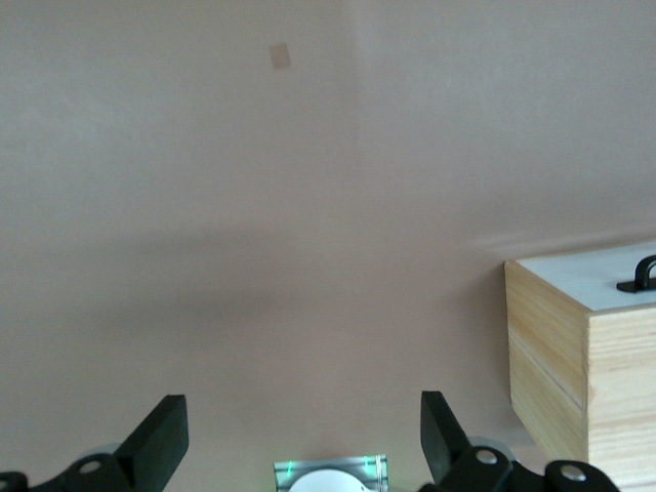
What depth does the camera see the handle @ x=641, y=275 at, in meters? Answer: 0.423 meters
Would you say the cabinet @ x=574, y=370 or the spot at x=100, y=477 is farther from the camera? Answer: the cabinet @ x=574, y=370
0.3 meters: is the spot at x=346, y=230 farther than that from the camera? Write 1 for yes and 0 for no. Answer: 1
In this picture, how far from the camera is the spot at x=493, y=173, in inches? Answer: 21.8 inches
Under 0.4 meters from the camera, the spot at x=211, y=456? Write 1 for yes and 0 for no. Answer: 0
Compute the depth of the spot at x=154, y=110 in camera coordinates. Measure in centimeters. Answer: 53.2 centimeters
